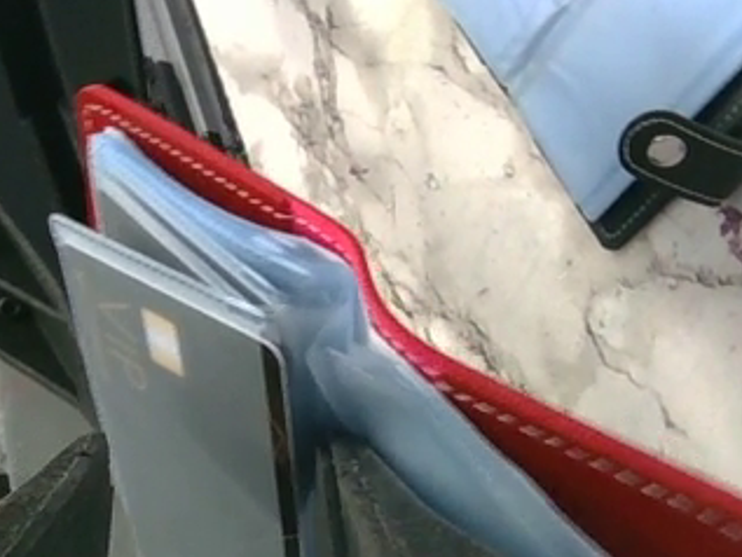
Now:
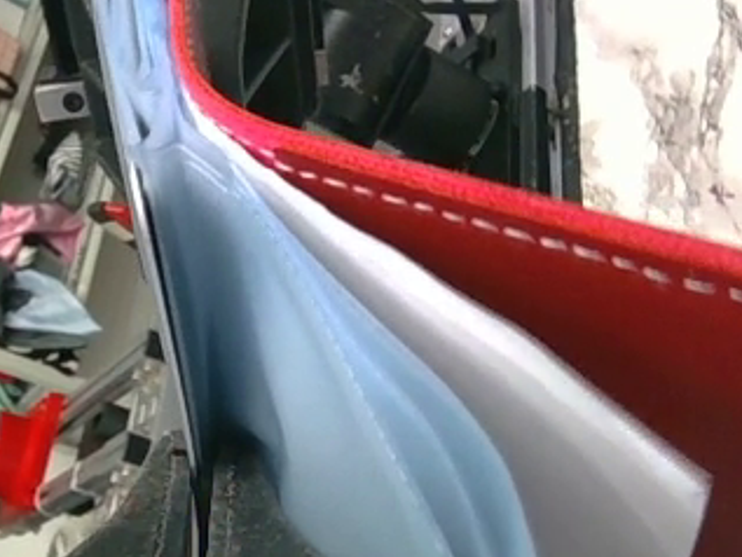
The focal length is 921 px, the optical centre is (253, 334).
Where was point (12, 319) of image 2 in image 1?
out of view
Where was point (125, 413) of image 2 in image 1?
out of view
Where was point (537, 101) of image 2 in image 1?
[210, 145]
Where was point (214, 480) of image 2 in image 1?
on the gripper
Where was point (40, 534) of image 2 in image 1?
out of view
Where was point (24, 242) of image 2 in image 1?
out of view
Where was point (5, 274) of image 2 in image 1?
out of view
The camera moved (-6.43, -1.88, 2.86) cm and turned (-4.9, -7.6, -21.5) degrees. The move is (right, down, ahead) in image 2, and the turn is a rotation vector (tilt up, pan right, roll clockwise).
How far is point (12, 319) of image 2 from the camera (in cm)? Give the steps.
In image 1: out of view, so can't triangulate
Depth ≈ 216.1 cm
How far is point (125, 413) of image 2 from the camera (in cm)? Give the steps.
In image 1: out of view, so can't triangulate
Depth ≈ 100.5 cm
